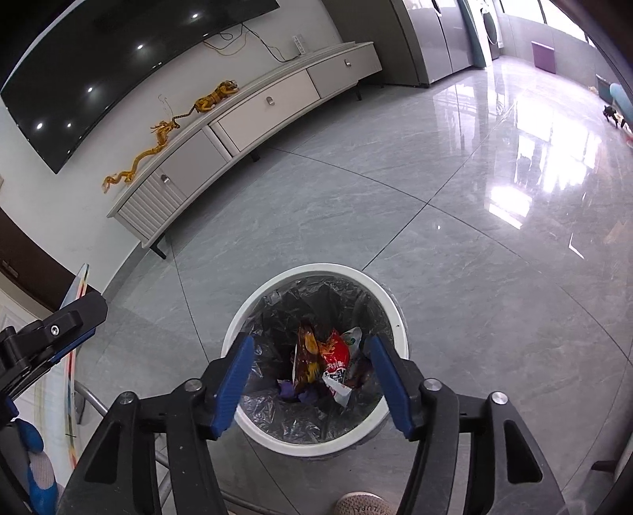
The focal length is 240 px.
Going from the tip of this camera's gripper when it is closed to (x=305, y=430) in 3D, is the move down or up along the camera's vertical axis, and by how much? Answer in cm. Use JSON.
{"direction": "down", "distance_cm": 14.4}

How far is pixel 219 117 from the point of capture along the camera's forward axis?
0.901 m

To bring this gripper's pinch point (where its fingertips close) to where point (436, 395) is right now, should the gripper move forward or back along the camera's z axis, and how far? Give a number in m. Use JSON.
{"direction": "back", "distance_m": 0.062}

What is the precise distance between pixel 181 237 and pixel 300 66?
3.694ft

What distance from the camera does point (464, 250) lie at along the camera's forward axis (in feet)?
1.768

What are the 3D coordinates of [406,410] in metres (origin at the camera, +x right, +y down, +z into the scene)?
(0.031, 0.044, 0.067)

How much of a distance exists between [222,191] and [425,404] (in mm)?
1350

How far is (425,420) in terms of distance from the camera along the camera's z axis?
62 millimetres

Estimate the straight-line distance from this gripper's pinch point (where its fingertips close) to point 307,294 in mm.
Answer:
215

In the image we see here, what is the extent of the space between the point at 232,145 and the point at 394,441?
1.293 meters

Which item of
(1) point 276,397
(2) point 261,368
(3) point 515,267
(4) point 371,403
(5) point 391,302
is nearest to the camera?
(4) point 371,403

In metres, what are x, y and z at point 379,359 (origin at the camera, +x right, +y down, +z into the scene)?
(0.029, 0.036, 0.099)

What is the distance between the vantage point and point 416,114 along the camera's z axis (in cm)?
95.2

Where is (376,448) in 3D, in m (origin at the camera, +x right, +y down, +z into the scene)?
(0.129, 0.349, 0.392)

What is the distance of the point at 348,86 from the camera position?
1.134 m

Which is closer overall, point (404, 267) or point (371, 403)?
point (371, 403)

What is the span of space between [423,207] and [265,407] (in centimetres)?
66.2

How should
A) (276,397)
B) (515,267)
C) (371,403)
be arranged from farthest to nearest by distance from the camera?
(515,267)
(276,397)
(371,403)

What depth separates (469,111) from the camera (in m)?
0.839

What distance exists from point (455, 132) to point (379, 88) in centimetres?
85.1

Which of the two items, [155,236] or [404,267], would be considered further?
[155,236]

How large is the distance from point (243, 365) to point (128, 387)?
3.701ft

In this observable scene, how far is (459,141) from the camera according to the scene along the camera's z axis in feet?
2.452

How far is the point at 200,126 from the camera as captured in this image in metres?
0.876

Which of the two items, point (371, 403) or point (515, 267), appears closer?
point (371, 403)

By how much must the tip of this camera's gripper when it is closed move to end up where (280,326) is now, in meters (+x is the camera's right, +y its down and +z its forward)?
(-0.051, 0.042, 0.246)

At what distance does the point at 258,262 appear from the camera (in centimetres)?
79.7
